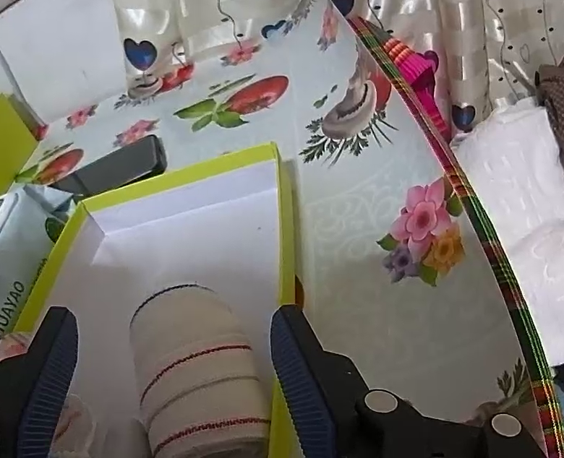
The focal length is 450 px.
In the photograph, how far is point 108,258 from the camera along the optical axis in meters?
0.290

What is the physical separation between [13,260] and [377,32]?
1.527 feet

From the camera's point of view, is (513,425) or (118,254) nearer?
(513,425)

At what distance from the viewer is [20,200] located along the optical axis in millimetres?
275

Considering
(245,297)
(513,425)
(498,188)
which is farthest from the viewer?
(498,188)

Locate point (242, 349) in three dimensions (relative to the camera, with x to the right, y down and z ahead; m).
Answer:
(-0.013, 0.044, 0.158)

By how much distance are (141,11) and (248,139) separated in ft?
0.823

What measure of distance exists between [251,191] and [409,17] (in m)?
0.358

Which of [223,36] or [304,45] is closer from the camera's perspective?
[304,45]

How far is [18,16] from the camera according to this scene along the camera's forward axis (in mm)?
479

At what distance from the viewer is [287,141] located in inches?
13.14

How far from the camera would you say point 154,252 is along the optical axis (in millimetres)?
280

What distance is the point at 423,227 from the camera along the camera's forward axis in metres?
0.208

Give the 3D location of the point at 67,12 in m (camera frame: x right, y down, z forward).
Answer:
(-0.269, -0.287, 0.484)

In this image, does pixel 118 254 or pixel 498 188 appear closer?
pixel 118 254

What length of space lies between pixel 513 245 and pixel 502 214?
3.5 centimetres

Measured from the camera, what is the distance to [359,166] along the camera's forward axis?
0.270 m

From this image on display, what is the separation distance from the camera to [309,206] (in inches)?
10.65

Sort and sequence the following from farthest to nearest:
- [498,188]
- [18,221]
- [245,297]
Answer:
[498,188] > [18,221] > [245,297]

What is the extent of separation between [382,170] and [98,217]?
7.89 inches

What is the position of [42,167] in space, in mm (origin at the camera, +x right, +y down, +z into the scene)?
(-295, -76, 490)

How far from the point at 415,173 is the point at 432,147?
0.058 feet

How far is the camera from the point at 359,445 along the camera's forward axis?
0.248ft
